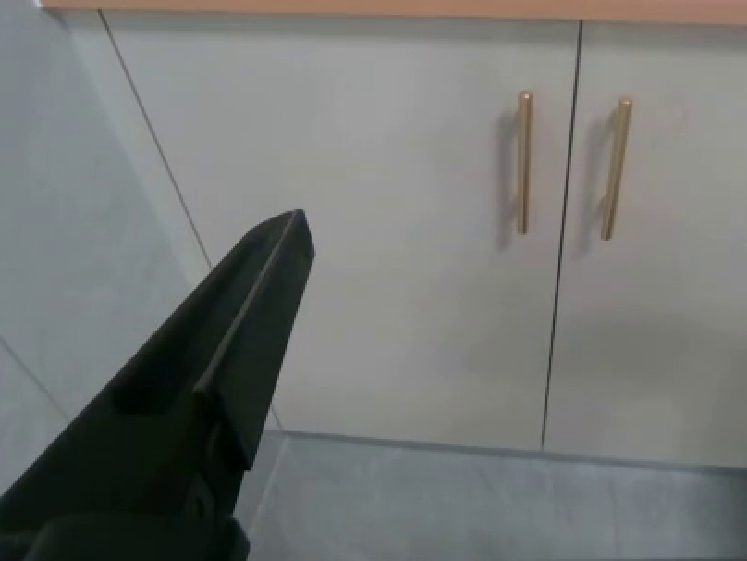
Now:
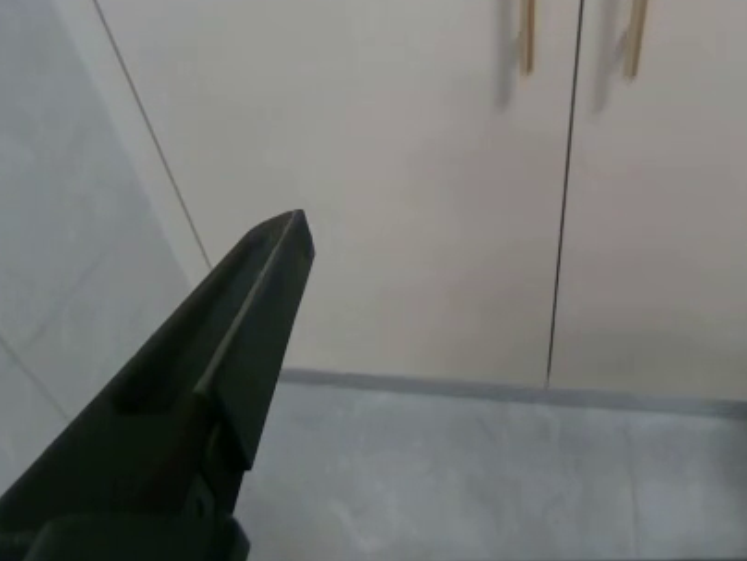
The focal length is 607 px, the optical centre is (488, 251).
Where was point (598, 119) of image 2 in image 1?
[582, 256]
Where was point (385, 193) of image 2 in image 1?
[401, 303]
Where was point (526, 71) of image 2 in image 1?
[521, 229]
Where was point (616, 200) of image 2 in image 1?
[599, 313]
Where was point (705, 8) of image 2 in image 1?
[668, 184]
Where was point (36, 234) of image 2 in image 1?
[112, 353]
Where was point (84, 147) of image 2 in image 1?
[148, 272]
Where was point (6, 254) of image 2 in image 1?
[92, 376]
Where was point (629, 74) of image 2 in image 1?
[605, 237]
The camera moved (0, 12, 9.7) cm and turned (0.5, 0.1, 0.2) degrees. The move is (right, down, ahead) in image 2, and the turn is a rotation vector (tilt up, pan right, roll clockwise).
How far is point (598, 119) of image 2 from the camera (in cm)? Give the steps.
Same point in image 1: (582, 256)
Lens distortion: small
With the camera's turn undone = (582, 256) rotated by (-0.5, -0.1, -0.2) degrees = (581, 261)
Disparity in y = 261 − 119 = 142 px
Pixels from centre = 261 − 251 = 10 px
Depth = (focal length × move down − pixels from centre × move ahead) ÷ disparity = (607 × 12 − 10 × 9.7) ÷ 142 = (7284 − 97) ÷ 142 = 7187 ÷ 142 = 50.6 cm
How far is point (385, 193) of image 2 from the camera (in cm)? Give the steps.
Same point in image 1: (401, 303)
Lens distortion: small
With the camera's turn undone = (401, 303) rotated by (-0.5, -0.1, -0.2) degrees = (400, 309)
Disparity in y = 309 − 193 = 116 px
Pixels from centre = 309 − 251 = 58 px
Depth = (focal length × move down − pixels from centre × move ahead) ÷ disparity = (607 × 12 − 58 × 9.7) ÷ 116 = (7284 − 562.6) ÷ 116 = 6721.4 ÷ 116 = 57.9 cm
